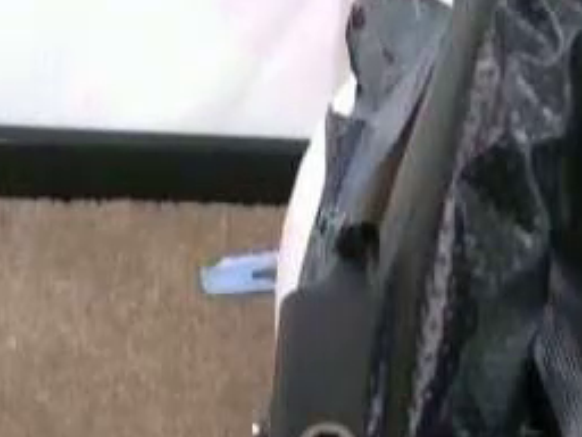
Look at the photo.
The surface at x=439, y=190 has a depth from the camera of nine centimetres.
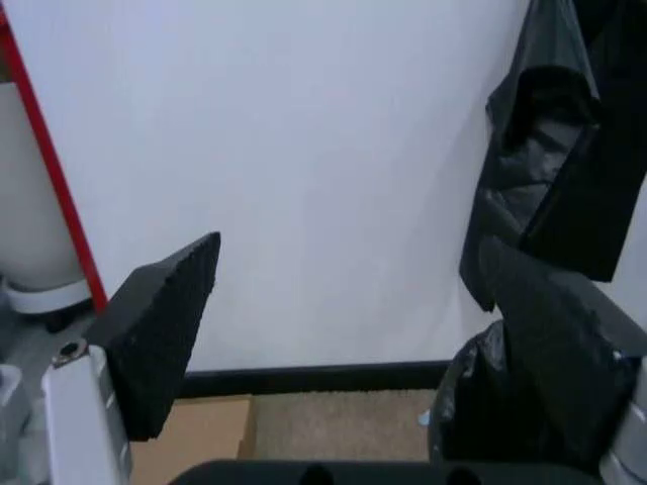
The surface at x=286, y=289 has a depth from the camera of fifty-four centimetres.
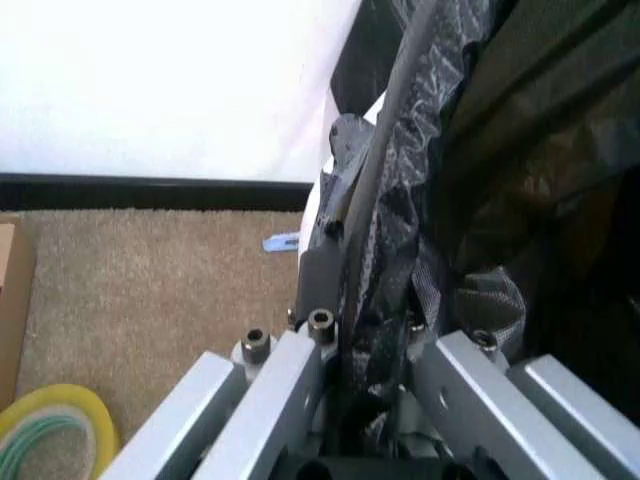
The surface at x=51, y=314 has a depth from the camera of forty-two centimetres.
